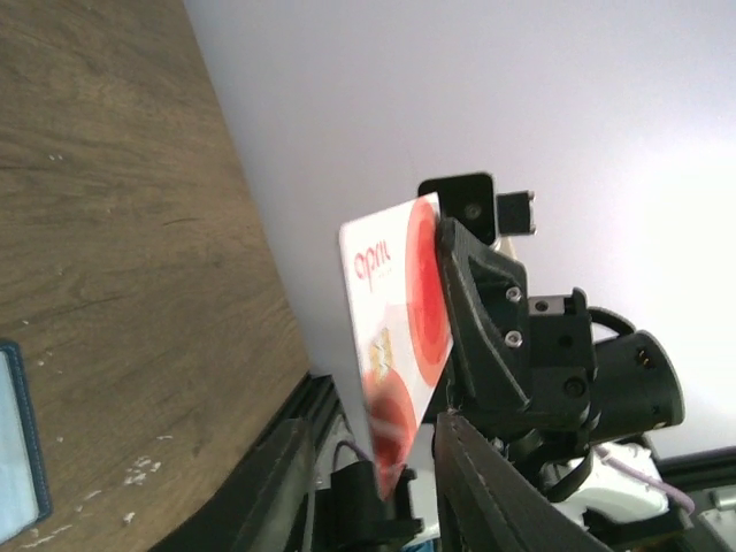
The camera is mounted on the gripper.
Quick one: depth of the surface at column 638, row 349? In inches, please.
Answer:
About 10.0 in
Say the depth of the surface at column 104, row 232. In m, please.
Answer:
About 0.366 m
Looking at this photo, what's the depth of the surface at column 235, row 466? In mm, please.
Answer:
About 447 mm
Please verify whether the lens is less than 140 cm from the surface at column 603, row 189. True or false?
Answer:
True
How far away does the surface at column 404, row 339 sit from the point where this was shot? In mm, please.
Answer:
About 102 mm
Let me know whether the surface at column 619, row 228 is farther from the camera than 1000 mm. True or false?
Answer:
False
